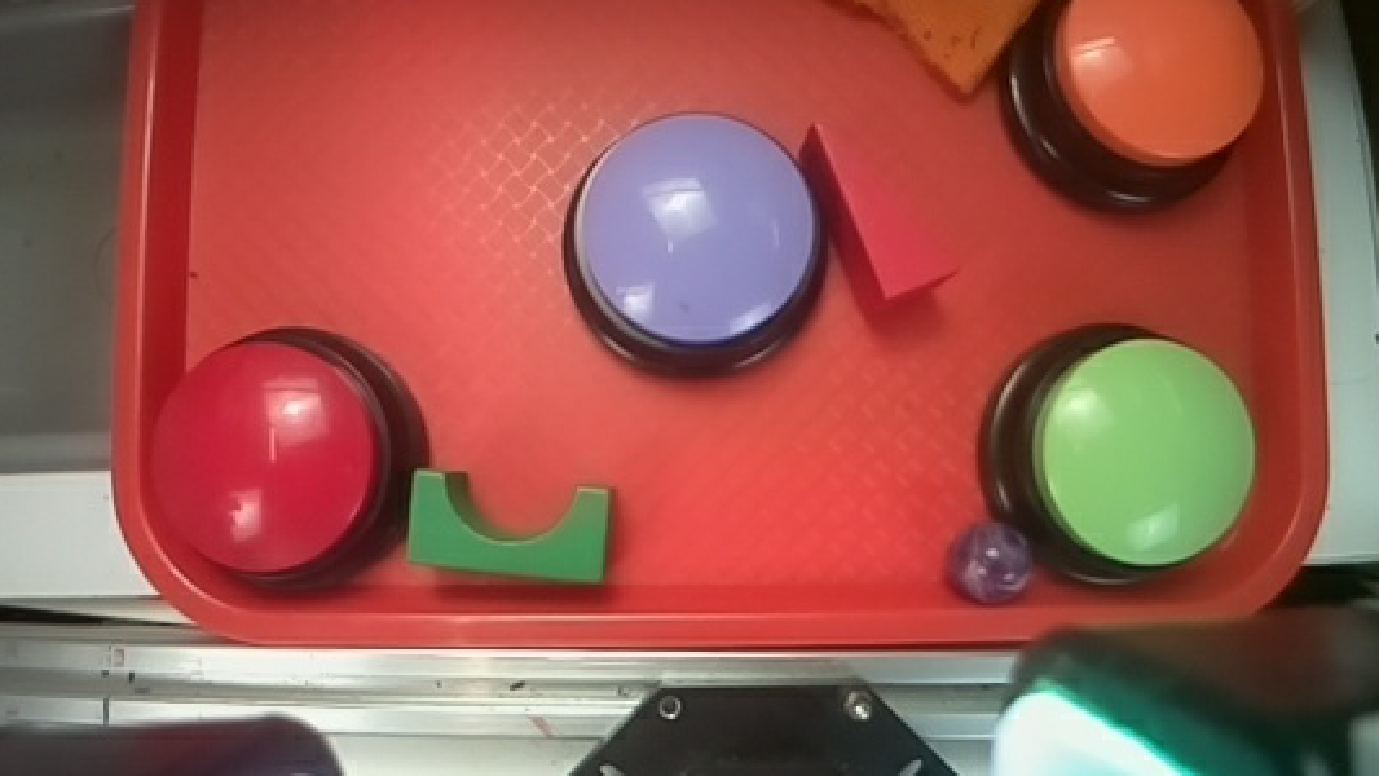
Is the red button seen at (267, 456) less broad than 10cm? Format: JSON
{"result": true}

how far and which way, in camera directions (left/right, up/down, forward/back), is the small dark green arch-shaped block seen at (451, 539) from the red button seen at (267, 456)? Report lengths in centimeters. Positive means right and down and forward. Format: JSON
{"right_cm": 5.3, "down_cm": 2.5, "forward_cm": 0.8}

